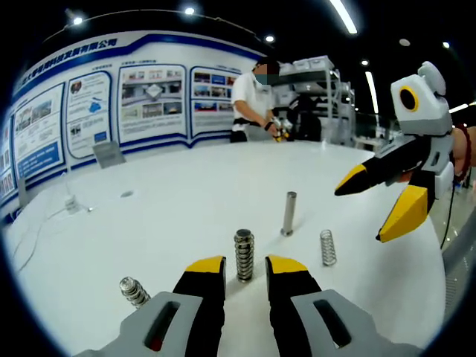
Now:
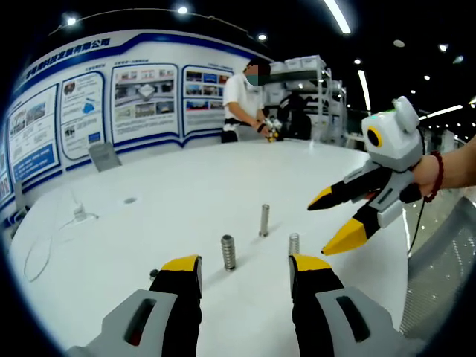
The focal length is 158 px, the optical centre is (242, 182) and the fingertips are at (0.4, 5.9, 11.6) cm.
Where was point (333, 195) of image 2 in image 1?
[366, 173]
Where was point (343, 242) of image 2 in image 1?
[405, 219]
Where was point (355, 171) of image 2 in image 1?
[387, 145]
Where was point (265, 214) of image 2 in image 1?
[290, 205]
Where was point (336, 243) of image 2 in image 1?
[395, 223]
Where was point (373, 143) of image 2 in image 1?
[408, 107]
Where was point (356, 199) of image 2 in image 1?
[390, 181]
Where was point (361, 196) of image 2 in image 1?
[395, 178]
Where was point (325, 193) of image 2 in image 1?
[357, 171]
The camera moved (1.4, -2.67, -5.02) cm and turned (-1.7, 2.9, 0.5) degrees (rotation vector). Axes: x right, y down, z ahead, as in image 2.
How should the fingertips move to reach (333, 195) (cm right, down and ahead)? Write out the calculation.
Match in image 1: (366, 173)
Lens distortion: too large to triangulate
Depth by eye ≈ 20.1 cm
Right of the camera ≈ 13.1 cm
Down from the camera ≈ 1.8 cm
Offset = (right, down, depth) − fingertips = (13.1, 1.8, 20.1) − (0.4, 5.9, 11.6) = (12.7, -4.1, 8.5) cm
Is that point where the fingertips would close? no
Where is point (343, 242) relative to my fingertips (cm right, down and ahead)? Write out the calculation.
Match in image 1: (405, 219)
Lens distortion: too large to triangulate
Depth by eye ≈ 12.2 cm
Right of the camera ≈ 9.7 cm
Down from the camera ≈ 5.7 cm
Offset = (right, down, depth) − fingertips = (9.7, 5.7, 12.2) − (0.4, 5.9, 11.6) = (9.3, -0.2, 0.6) cm
Is that point where the fingertips would close? no
